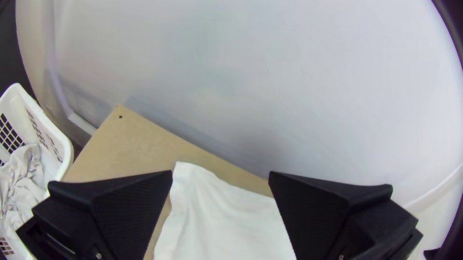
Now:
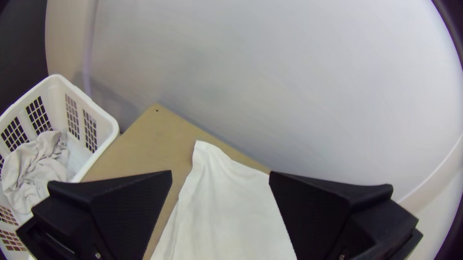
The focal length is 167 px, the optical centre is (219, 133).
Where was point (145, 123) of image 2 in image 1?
[103, 141]
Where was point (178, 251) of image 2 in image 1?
out of view
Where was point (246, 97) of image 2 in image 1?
[252, 91]
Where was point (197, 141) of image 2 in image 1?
[178, 163]
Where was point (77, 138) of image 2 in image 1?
[49, 150]
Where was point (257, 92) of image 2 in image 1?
[271, 84]
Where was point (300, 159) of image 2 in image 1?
[322, 171]
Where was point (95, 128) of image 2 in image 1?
[54, 146]
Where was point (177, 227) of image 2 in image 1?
out of view
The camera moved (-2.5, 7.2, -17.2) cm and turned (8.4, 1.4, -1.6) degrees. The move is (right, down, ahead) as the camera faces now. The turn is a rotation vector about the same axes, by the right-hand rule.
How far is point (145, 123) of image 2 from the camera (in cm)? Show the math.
Same point in image 1: (103, 141)
Lens distortion: too large to triangulate
Estimated depth ≈ 42.1 cm
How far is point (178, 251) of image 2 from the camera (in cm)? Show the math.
Same point in image 1: out of view, so can't triangulate
Estimated depth ≈ 26.1 cm
